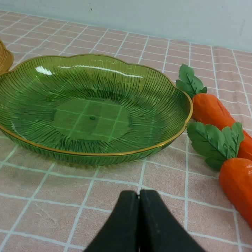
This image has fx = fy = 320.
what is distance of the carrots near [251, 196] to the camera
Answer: Estimated at 28.8 centimeters.
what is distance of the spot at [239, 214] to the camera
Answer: Estimated at 30.7 centimeters.
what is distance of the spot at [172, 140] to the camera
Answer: Estimated at 33.1 centimeters.
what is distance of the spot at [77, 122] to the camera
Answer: Estimated at 40.6 centimeters.
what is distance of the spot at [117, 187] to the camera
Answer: Estimated at 31.4 centimeters.
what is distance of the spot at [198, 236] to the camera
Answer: Estimated at 27.9 centimeters.
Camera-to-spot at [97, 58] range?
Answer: Maybe 48.1 centimeters.
